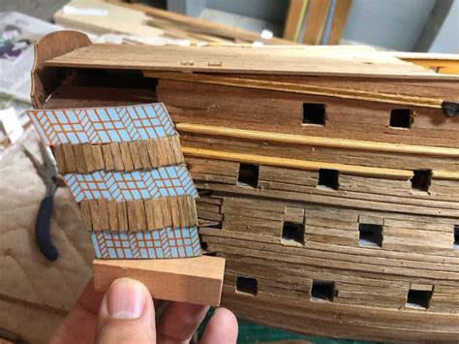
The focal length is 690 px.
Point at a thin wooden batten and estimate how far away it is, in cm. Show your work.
Pixel: (297, 88)
Endpoints: (143, 71), (440, 103)
Size in pixels = √((440 - 143)² + (103 - 71)²) = 299 px
Actual size ≈ 11.6 cm
Distance = focal length · actual size / size in pixels = 690 · 11.6 / 299 = 26.8 cm
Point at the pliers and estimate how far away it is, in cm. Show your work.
Pixel: (45, 202)
Endpoints: (41, 141), (49, 260)
Size in pixels = √((49 - 41)² + (260 - 141)²) = 119 px
Actual size ≈ 7.4 cm
Distance = focal length · actual size / size in pixels = 690 · 7.4 / 119 = 42.9 cm
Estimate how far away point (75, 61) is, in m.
0.270
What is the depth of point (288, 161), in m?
0.281
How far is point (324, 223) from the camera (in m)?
0.291
